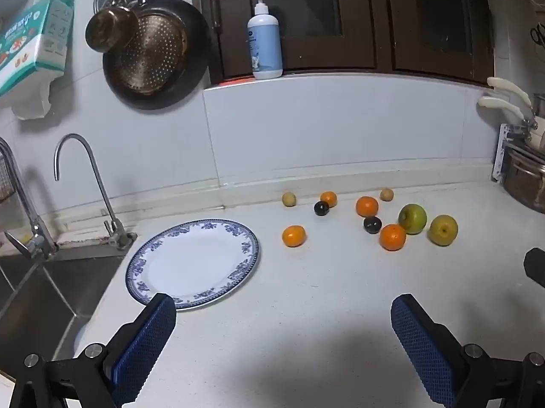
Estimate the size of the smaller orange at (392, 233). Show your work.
Actual size ≈ 3.9 cm
Edge pixels: (390, 250), (394, 223)
Size in pixels = sqrt((394 - 390)^2 + (250 - 223)^2) = 27 px
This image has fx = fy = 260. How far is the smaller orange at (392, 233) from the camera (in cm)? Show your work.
Distance = focal length * actual size / size in pixels = 260 * 3.9 / 27 = 37.6 cm
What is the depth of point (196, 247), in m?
0.418
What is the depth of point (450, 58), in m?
0.462
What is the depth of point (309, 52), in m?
0.466
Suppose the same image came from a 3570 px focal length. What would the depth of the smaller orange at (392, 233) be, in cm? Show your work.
Distance = focal length * actual size / size in pixels = 3570 * 3.9 / 27 = 515.7 cm
